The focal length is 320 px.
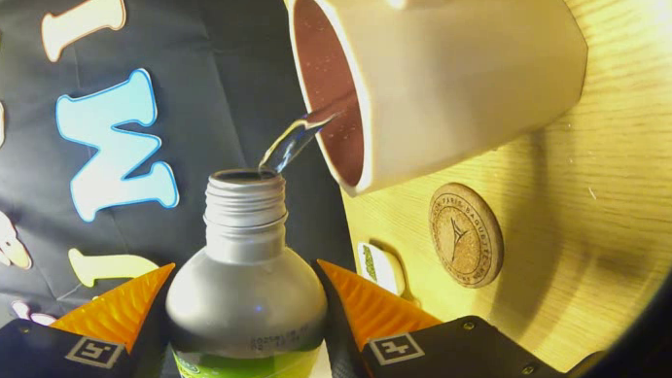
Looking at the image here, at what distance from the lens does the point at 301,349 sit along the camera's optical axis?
0.106m

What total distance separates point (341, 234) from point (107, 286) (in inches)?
23.11

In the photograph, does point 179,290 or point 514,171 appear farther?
point 514,171

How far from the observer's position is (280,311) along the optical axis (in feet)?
0.328

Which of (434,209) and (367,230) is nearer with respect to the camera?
(434,209)

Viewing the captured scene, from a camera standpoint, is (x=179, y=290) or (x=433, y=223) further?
(x=433, y=223)

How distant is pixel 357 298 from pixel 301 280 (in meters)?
0.024

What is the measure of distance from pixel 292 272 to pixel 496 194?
12.1 centimetres

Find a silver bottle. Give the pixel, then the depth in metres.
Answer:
(246, 296), 0.097 metres

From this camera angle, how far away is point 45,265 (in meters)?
0.585

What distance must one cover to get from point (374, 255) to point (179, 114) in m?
0.472

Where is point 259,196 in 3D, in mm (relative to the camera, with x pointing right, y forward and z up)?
(-24, 100, -3)

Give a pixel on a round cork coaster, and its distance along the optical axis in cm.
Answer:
(465, 234), 20.3 cm

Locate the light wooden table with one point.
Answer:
(627, 165)

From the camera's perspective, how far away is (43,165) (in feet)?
1.741

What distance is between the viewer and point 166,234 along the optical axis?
602 millimetres

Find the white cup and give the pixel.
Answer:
(452, 78)

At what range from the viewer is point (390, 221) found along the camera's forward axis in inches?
13.87

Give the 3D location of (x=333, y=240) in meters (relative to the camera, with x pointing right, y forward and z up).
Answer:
(-0.002, 0.661, -0.123)

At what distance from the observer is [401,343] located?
3.21 inches

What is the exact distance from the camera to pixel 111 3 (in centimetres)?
47.6
